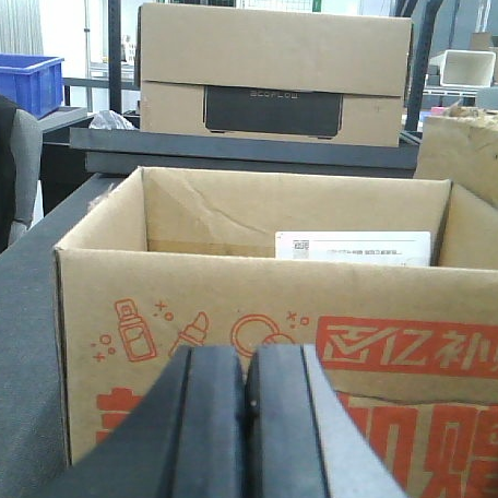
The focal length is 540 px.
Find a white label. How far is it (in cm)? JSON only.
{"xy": [352, 248], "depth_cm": 34.3}
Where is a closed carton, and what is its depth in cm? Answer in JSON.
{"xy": [275, 55], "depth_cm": 91.1}
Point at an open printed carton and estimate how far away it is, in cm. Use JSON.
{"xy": [335, 306], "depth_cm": 20.6}
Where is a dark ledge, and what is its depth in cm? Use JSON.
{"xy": [248, 157], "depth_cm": 92.1}
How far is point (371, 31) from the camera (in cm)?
90.9
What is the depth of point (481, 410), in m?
0.220
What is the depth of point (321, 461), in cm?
7.1
